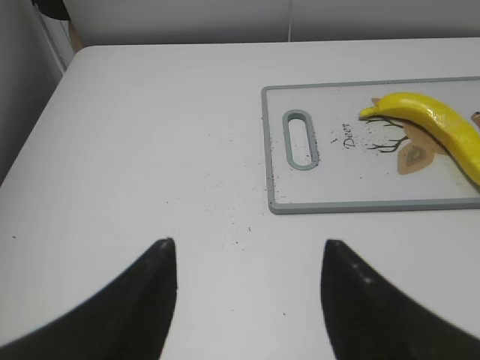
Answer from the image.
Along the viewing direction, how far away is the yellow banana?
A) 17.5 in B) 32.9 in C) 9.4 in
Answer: A) 17.5 in
